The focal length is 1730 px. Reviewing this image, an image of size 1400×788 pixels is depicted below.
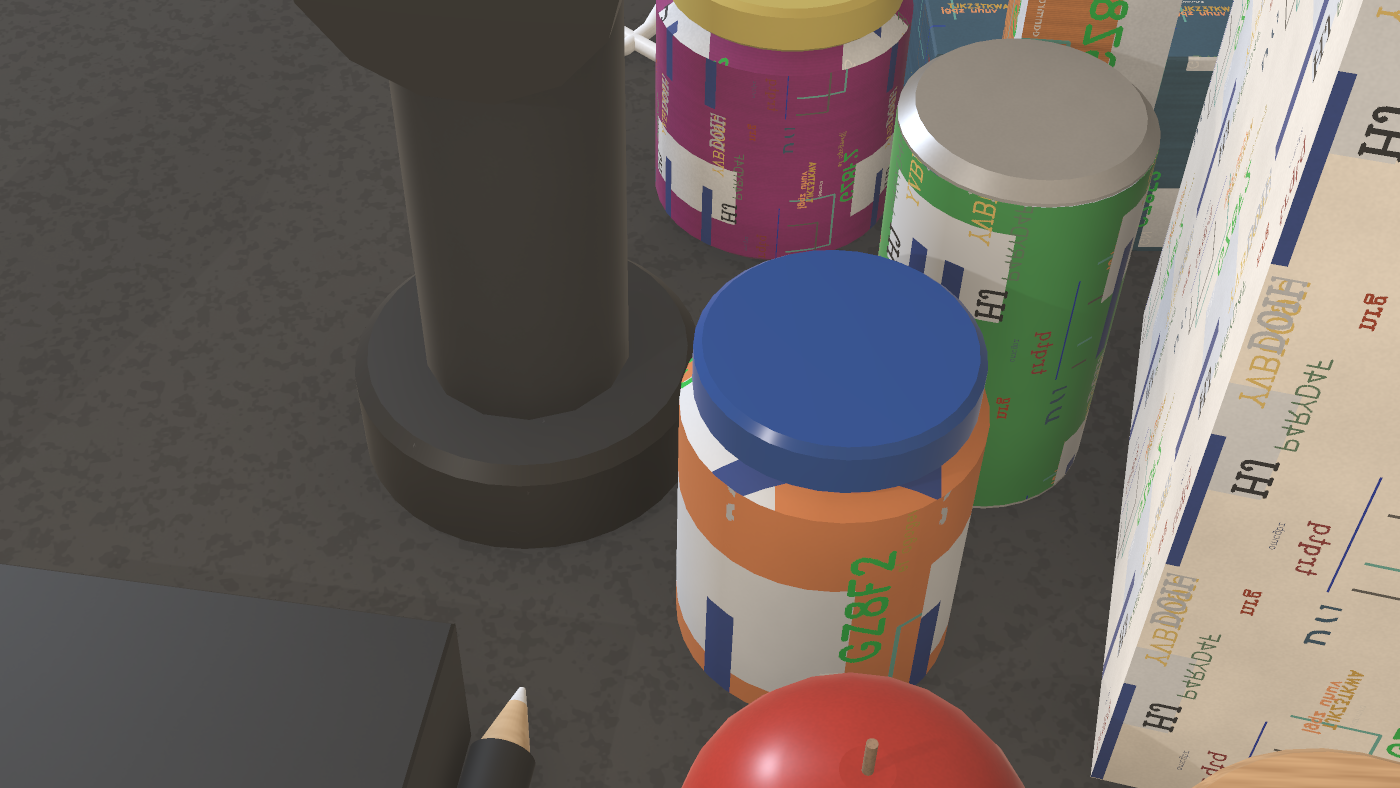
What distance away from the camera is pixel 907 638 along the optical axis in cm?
42.9

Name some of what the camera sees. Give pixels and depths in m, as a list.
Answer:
- jar (826, 471): 0.378 m

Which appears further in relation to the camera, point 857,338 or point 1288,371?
point 857,338

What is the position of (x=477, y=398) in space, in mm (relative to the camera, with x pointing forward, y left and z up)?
(472, 61, -1)

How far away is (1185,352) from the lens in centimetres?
41.8

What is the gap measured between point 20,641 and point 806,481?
18.7 centimetres

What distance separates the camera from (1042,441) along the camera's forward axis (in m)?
0.480

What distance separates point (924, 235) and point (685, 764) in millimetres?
148

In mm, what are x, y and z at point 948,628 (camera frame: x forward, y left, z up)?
(472, -68, -64)

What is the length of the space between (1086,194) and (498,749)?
0.644ft

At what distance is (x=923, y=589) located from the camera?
0.417 meters

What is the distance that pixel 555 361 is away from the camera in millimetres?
461

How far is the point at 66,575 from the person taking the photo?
41.6 cm

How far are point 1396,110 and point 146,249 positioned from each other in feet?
1.355

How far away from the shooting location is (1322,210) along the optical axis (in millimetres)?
301

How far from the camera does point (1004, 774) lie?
368mm

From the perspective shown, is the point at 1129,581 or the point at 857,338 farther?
the point at 1129,581

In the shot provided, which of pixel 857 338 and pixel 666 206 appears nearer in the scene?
pixel 857 338
